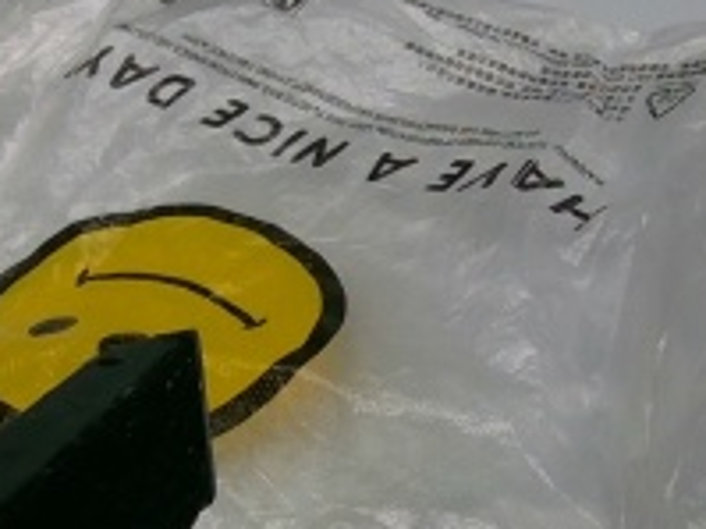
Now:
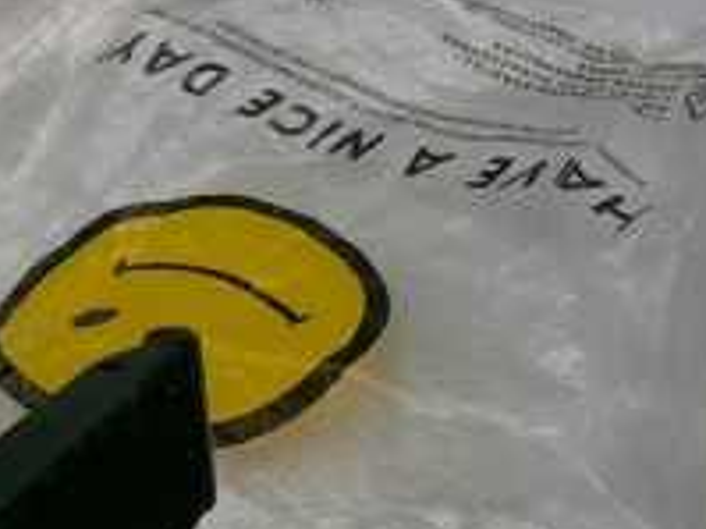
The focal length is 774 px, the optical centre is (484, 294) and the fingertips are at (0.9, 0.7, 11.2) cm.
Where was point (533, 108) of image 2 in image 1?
[496, 112]
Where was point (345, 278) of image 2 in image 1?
[304, 282]
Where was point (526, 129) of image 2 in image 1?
[488, 132]
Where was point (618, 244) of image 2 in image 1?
[576, 242]
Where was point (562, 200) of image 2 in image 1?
[519, 200]
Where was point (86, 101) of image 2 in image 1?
[53, 115]
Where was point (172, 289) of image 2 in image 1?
[132, 297]
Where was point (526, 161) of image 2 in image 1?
[486, 164]
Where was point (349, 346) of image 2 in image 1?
[302, 348]
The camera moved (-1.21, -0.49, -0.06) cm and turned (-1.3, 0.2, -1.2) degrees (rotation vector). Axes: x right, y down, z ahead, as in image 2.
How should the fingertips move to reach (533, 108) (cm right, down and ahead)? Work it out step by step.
Same point in image 1: (496, 112)
Lens distortion: small
With the camera's turn undone = (496, 112) rotated by (1.3, -0.2, 1.2) degrees = (497, 94)
Disparity in x = 497 − 533 = -36 px
Pixels from centre = 497 − 484 = 13 px
Depth = (focal length × move right − pixels from centre × move ahead) ÷ disparity = (774 × (-1.21) − 13 × (-0.06)) ÷ (-36) = (-936.54 − (-0.78)) ÷ (-36) = -935.76 ÷ (-36) = 26.0 cm
Right of the camera = (x − centre x) × depth ÷ focal length = (533 − 484) × 26.0 ÷ 774 = 1.6 cm
Down from the camera = (y − centre y) × depth ÷ focal length = (108 − 294) × 26.0 ÷ 774 = -6.2 cm
Offset = (right, down, depth) − fingertips = (1.6, -6.2, 26.0) − (0.9, 0.7, 11.2) = (0.7, -6.9, 14.8) cm
If I closed now, would that point be between the fingertips? no
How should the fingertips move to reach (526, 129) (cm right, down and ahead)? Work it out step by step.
Same point in image 1: (488, 132)
Lens distortion: small
With the camera's turn undone = (488, 132) rotated by (1.3, -0.2, 1.2) degrees = (489, 114)
Disparity in x = 489 − 526 = -37 px
Pixels from centre = 489 − 484 = 5 px
Depth = (focal length × move right − pixels from centre × move ahead) ÷ disparity = (774 × (-1.21) − 5 × (-0.06)) ÷ (-37) = (-936.54 − (-0.3)) ÷ (-37) = -936.24 ÷ (-37) = 25.3 cm
Right of the camera = (x − centre x) × depth ÷ focal length = (526 − 484) × 25.3 ÷ 774 = 1.4 cm
Down from the camera = (y − centre y) × depth ÷ focal length = (129 − 294) × 25.3 ÷ 774 = -5.4 cm
Offset = (right, down, depth) − fingertips = (1.4, -5.4, 25.3) − (0.9, 0.7, 11.2) = (0.5, -6.1, 14.1) cm
If I closed now, would that point be between the fingertips? no
